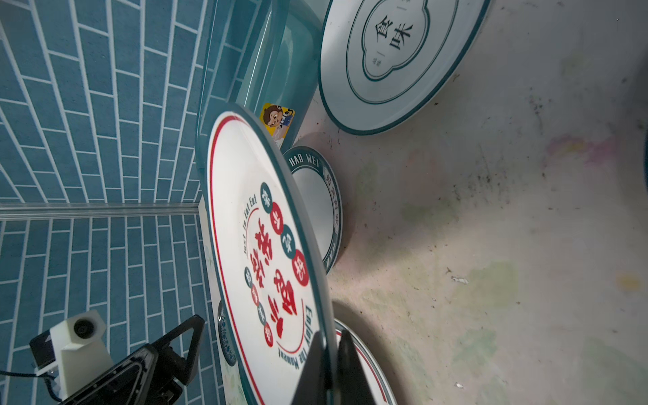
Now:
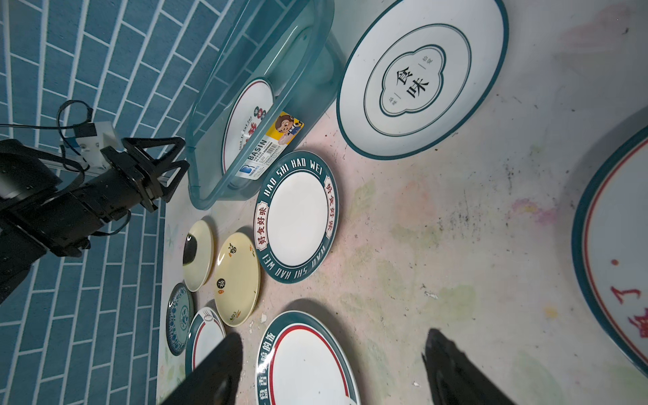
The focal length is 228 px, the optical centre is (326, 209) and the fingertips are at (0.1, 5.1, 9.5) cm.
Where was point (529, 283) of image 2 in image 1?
[588, 247]
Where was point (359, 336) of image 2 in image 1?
[388, 335]
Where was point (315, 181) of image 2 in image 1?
[315, 174]
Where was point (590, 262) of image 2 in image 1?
out of view
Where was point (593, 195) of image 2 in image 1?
out of view
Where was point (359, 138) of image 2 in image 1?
[349, 116]
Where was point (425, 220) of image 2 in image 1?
[437, 191]
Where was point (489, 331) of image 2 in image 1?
[541, 317]
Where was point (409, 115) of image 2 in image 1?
[397, 72]
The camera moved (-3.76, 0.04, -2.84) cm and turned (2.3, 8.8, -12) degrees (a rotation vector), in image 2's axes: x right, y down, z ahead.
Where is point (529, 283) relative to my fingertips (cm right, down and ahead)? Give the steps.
Match in image 1: (588, 247)
Lens distortion: small
Without the rotation = (588, 247) rotated by (-2.3, -8.8, 12) degrees = (509, 294)
Parallax in x = 509 - 529 = -20 px
Pixels from centre = 509 - 326 = 183 px
Depth = (focal length * move right - pixels from centre * move ahead) / parallax = (228 * (-3.76) - 183 * (-2.84)) / (-20) = (-857.28 - (-519.72)) / (-20) = -337.56 / (-20) = 16.9 cm
Right of the camera ~ 15.0 cm
Down from the camera ~ 5.1 cm
Offset = (right, down, depth) - fingertips = (15.0, 5.1, 16.9) - (0.1, 5.1, 9.5) = (14.9, 0.0, 7.4) cm
Between the fingers? no
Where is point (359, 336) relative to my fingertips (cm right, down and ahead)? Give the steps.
Match in image 1: (388, 335)
Lens distortion: small
Without the rotation = (388, 335) rotated by (-2.3, -8.8, 12) degrees = (325, 351)
Parallax in x = 325 - 359 = -34 px
Pixels from centre = 325 - 326 = -1 px
Depth = (focal length * move right - pixels from centre * move ahead) / parallax = (228 * (-3.76) - (-1) * (-2.84)) / (-34) = (-857.28 - 2.84) / (-34) = -860.12 / (-34) = 25.3 cm
Right of the camera ~ 3.7 cm
Down from the camera ~ 13.1 cm
Offset = (right, down, depth) - fingertips = (3.7, 13.1, 25.3) - (0.1, 5.1, 9.5) = (3.6, 8.0, 15.8) cm
Between the fingers? no
